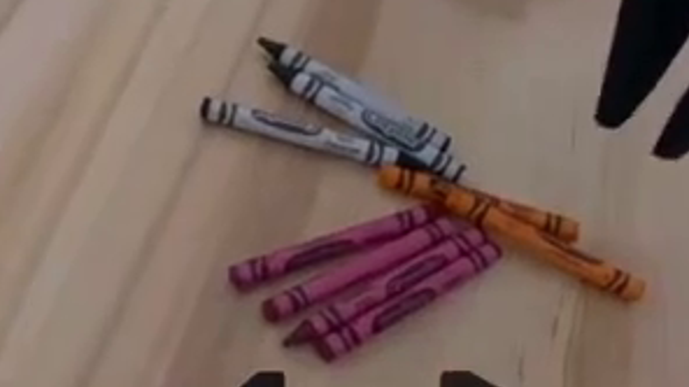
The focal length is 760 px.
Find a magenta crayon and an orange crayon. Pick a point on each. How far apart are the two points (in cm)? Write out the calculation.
Magenta crayon: pixel (361, 236), depth ~ 28.2 cm
Orange crayon: pixel (471, 206), depth ~ 29.2 cm
Gap in the image plane ~ 4.5 cm
Depth gap = 29.2 - 28.2 = 1.0 cm
Distance = sqrt(gap in the image plane**2 + depth gap**2) = sqrt(4.5**2 + 1.0**2) = 4.6 cm
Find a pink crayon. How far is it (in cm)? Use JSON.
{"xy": [331, 283], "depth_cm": 27.2}
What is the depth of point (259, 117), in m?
0.300
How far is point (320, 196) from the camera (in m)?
0.296
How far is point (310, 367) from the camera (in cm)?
26.4
